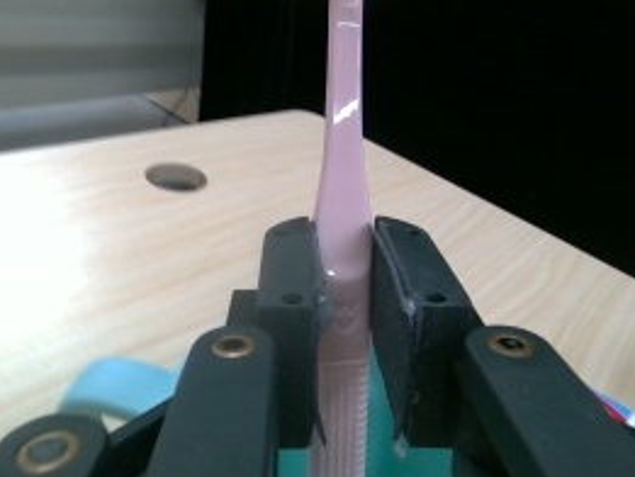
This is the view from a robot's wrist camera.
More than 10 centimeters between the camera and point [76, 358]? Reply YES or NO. YES
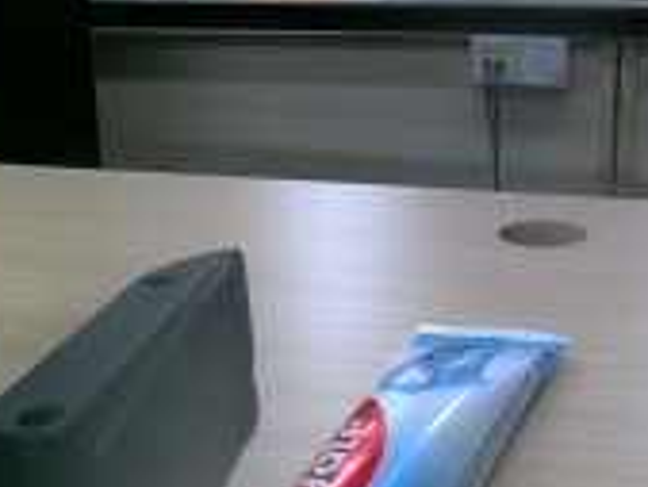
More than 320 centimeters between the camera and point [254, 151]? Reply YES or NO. NO
